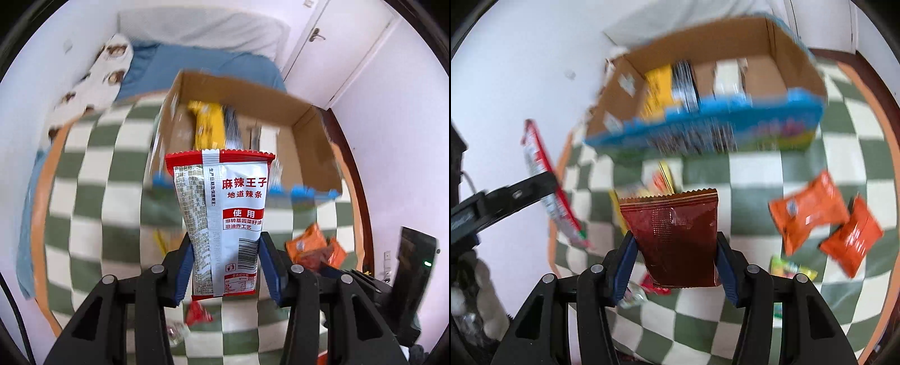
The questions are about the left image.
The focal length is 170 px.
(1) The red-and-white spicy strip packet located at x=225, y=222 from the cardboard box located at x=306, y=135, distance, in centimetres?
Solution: 38.7 centimetres
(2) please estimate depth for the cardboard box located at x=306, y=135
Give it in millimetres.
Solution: 388 millimetres
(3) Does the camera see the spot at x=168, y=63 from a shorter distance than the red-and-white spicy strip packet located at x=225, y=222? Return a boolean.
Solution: false
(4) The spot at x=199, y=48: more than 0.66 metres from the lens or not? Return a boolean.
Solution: true
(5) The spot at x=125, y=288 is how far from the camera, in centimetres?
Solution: 6.3 centimetres
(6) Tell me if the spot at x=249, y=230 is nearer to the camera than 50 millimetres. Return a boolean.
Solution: false
